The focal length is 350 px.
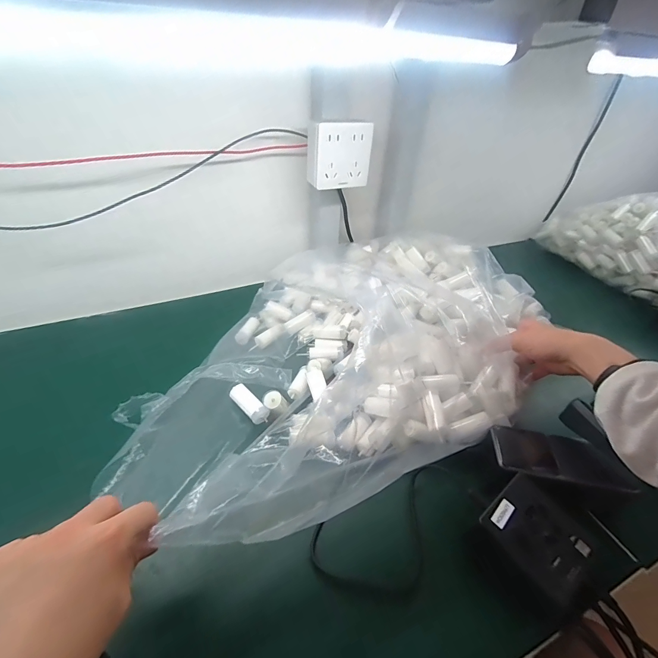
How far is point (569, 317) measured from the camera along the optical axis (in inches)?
32.35

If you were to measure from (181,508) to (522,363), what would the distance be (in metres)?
0.41

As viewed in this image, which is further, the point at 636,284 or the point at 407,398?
the point at 636,284

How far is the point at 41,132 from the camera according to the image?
0.60 m

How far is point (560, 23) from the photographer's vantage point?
12.98 inches

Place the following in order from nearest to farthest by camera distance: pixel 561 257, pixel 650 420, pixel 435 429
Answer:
pixel 650 420, pixel 435 429, pixel 561 257

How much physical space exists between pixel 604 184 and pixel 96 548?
1679mm

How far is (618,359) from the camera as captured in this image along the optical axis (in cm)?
32.5

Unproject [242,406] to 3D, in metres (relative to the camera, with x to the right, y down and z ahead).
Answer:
(-0.097, 0.087, 0.395)

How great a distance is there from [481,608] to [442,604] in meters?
0.03

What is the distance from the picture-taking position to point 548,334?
383 millimetres

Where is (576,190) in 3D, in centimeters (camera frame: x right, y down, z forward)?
(95.4, -53.3, 135.3)

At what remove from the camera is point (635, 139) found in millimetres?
1121

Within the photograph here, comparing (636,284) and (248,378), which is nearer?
(248,378)

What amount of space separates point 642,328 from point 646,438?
0.52 m

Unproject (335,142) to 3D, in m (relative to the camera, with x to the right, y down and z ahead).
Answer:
(0.009, -0.264, 0.496)

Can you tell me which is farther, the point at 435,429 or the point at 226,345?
the point at 226,345

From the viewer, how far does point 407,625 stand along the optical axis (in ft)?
1.00

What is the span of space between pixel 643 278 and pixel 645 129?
29.84 inches

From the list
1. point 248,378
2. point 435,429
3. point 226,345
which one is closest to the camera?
point 435,429

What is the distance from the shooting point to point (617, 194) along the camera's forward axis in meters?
1.26

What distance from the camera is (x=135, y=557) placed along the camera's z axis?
242 millimetres

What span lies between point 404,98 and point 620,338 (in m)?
0.62
